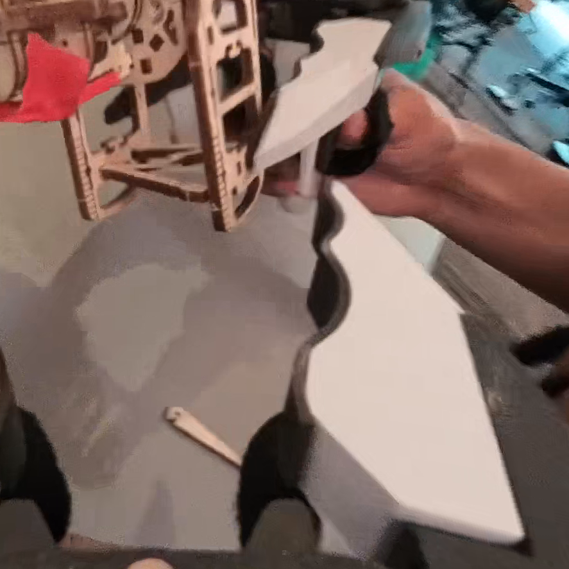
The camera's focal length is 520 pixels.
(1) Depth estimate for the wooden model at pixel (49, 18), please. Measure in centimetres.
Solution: 8.3
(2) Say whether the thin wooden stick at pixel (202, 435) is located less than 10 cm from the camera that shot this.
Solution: no
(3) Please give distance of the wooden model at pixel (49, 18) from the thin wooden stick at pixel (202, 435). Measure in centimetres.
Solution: 18.7
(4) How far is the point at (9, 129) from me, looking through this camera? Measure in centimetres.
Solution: 23.6
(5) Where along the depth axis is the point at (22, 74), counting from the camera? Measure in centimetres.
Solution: 9.2
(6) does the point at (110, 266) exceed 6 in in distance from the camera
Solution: yes
